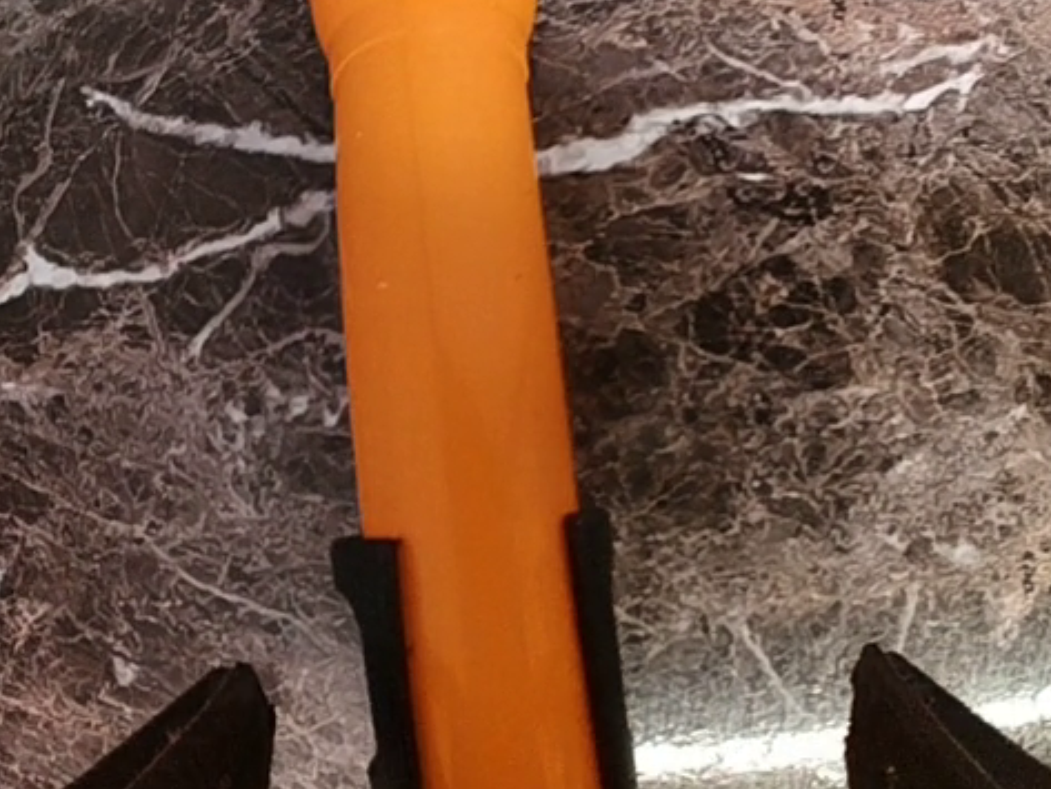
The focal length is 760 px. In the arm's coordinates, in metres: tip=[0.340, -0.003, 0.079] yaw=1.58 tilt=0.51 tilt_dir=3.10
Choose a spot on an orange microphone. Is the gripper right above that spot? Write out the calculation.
Orange microphone: pixel (474, 576)
Going straight down, the gripper lands at: (559, 711)
Error right in the picture ≈ -0.011 m
Error up in the picture ≈ 0.019 m
Picture right, in the arm's axes = (cos(yaw), sin(yaw)) = (cos(1.58), sin(1.58)) = (-0.009, 1.000)
Picture up, in the arm's axes = (-sin(yaw), cos(yaw)) = (-1.000, -0.009)
Move = error right × picture right + error up × picture up = -0.011 × (-0.009, 1.000) + 0.019 × (-1.000, -0.009) = (-0.019, -0.011) m
New position = tip + move = (0.340, -0.003) + (-0.019, -0.011) = (0.321, -0.014) m
Length of the move = √((-0.019)² + (-0.011)²) = 0.022 m
Lined up (within 0.02 m)? 0.022 ≥ 0.02, so no
